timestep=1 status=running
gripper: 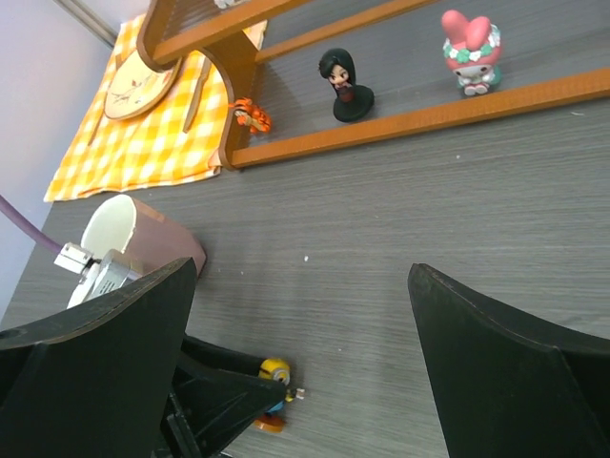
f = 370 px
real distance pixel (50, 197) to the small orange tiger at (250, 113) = 50.4 cm.
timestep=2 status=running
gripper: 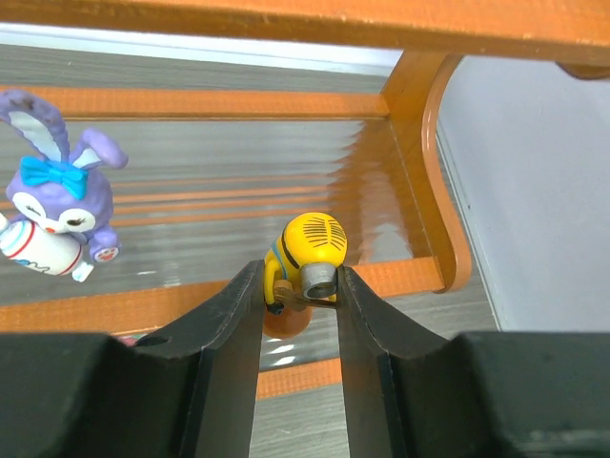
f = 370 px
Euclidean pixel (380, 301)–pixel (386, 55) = 49.2 cm.
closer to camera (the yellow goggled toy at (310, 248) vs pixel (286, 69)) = The yellow goggled toy at (310, 248).
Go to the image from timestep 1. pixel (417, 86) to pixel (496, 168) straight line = 12.6 cm.
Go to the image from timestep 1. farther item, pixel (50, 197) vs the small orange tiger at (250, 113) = Pixel (50, 197).
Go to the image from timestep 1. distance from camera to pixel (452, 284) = 11.5 cm.
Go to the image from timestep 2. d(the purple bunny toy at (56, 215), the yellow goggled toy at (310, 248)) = 9.9 cm.
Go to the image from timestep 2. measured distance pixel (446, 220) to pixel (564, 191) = 22.6 cm.
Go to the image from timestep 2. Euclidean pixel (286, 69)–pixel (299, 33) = 43.1 cm.
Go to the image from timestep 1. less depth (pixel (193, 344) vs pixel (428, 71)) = Pixel (193, 344).
